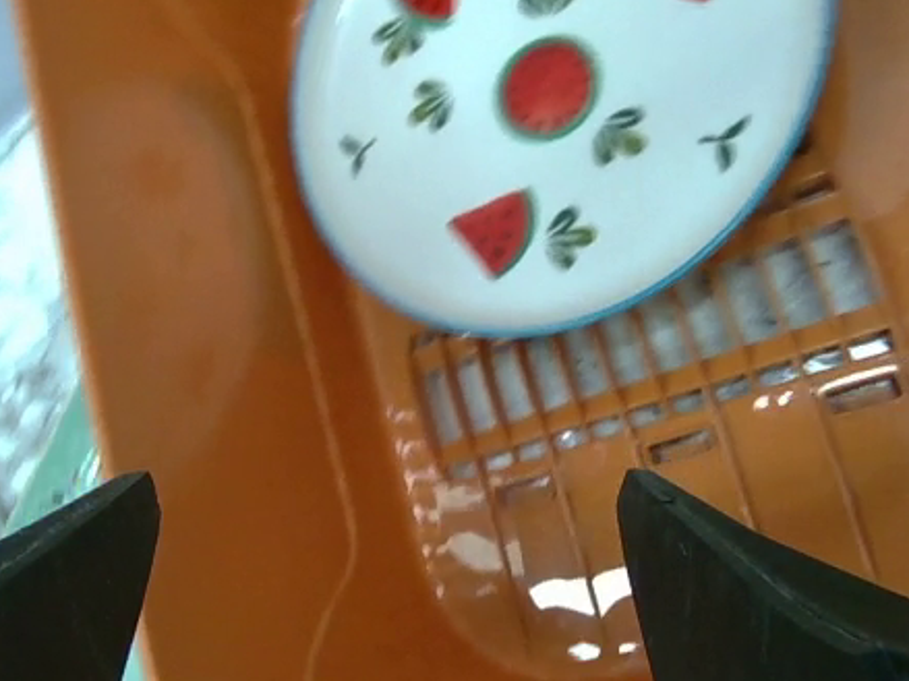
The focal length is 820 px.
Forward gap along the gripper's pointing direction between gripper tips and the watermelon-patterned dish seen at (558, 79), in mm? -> 199 mm.
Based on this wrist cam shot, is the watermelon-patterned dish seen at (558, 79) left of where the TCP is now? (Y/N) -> N.
